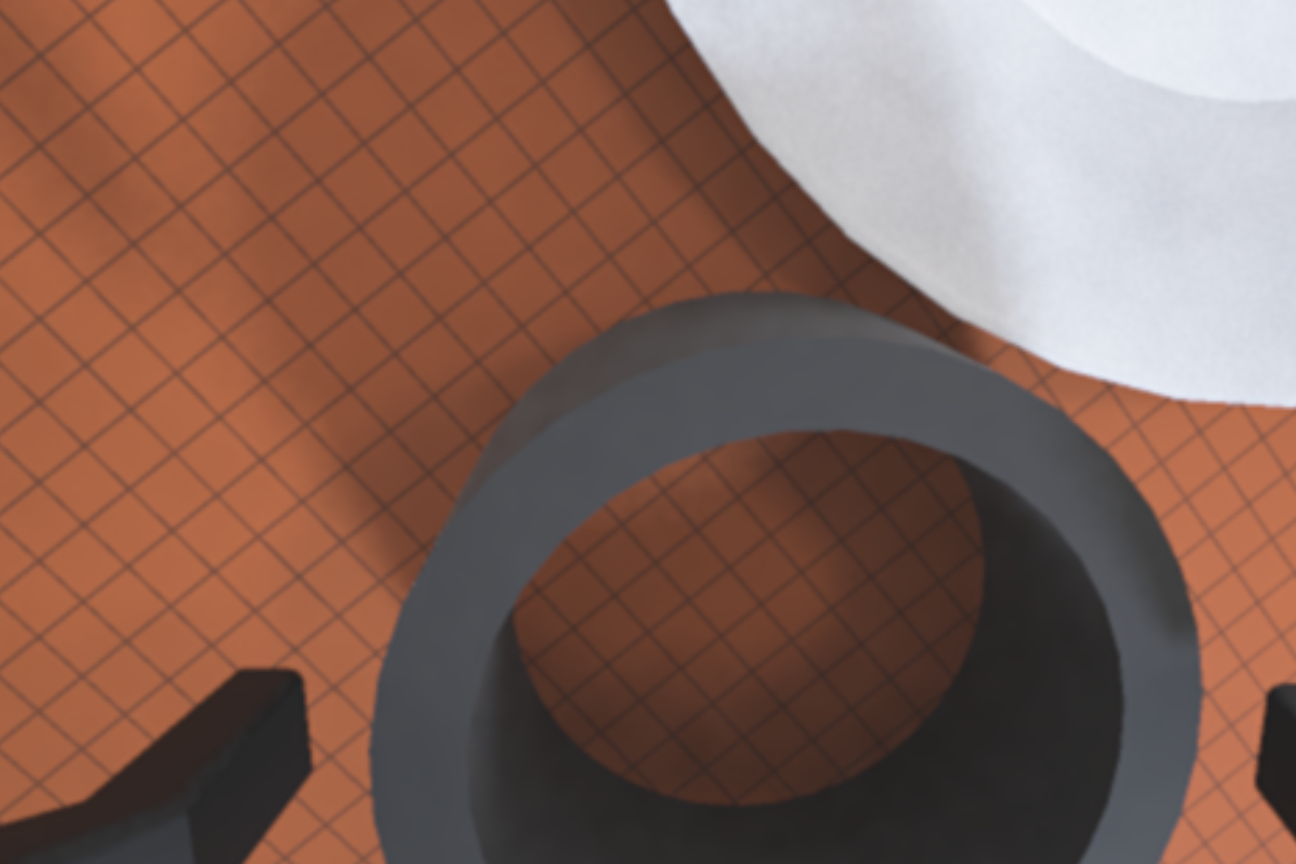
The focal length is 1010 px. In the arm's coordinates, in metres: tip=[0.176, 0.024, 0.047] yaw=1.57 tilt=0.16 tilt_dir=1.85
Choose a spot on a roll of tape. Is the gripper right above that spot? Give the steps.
Roll of tape: pixel (870, 854)
Where the gripper would land: (734, 563)
Gap right in the image ~ 0.019 m
Gap up in the image ~ -0.039 m
Image right, in the arm's axes = (cos(yaw), sin(yaw)) = (cos(1.57), sin(1.57)) = (0.001, 1.000)
Image up, in the arm's axes = (-sin(yaw), cos(yaw)) = (-1.000, 0.001)
Move = gap right * image right + gap up * image up = 0.019 * (0.001, 1.000) + (-0.039) * (-1.000, 0.001) = (0.039, 0.019) m
Goal = tip + move = (0.176, 0.024) + (0.039, 0.019) = (0.215, 0.043) m
Length of the move = sqrt(0.039**2 + 0.019**2) = 0.043 m
Lined up (within 0.02 m)? 0.043 >= 0.02, so no
